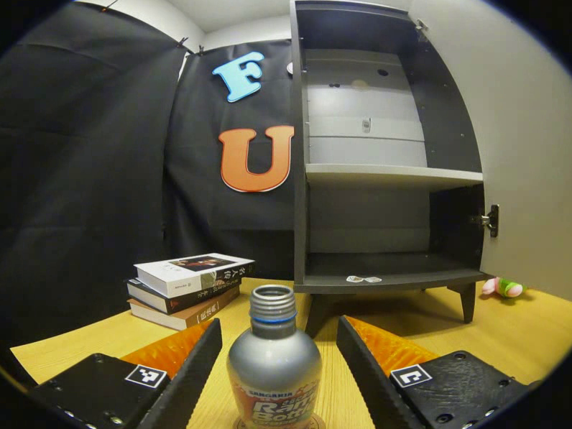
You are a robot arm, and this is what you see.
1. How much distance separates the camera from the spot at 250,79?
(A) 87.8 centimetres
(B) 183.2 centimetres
A
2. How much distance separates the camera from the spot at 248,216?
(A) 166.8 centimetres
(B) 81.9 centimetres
B
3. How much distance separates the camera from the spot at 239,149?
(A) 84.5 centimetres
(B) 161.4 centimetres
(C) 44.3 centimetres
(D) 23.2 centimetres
A
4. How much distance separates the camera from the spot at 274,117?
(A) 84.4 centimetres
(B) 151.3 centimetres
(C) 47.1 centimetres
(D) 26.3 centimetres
A
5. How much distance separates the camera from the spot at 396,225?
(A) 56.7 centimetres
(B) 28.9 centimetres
A
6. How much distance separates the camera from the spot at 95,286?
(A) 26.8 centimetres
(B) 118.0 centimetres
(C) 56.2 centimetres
C
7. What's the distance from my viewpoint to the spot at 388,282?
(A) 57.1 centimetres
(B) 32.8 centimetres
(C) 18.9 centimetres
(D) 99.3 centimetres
B
